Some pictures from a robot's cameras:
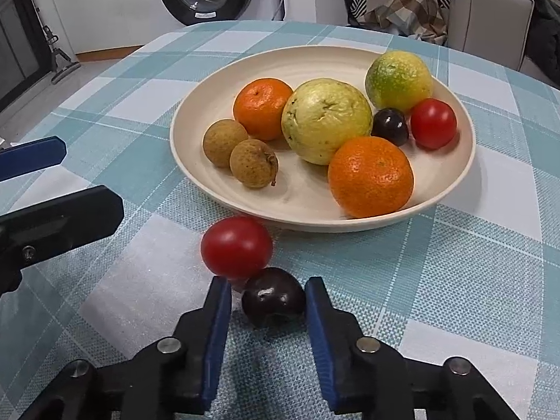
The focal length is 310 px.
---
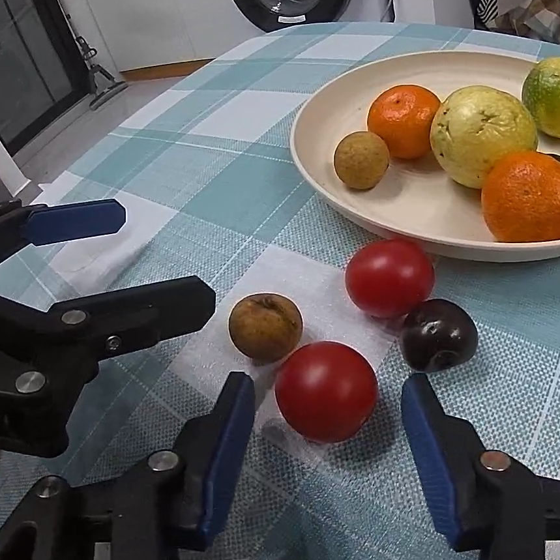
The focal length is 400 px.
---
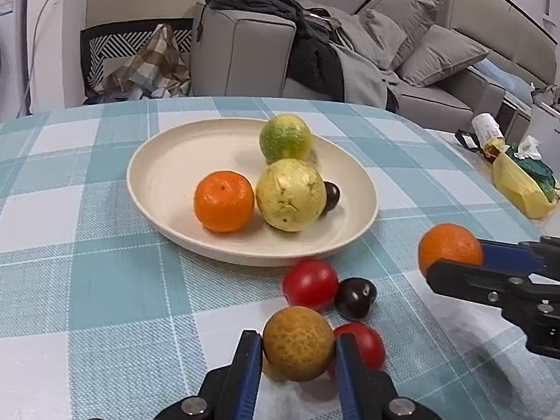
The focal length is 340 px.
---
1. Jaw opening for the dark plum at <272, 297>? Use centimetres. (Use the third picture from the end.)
2.5 centimetres
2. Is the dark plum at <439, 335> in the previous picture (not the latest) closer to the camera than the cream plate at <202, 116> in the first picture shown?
yep
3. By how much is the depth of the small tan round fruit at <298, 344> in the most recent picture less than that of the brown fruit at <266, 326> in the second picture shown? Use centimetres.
2.0 centimetres
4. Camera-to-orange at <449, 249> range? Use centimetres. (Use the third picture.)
17.0 centimetres
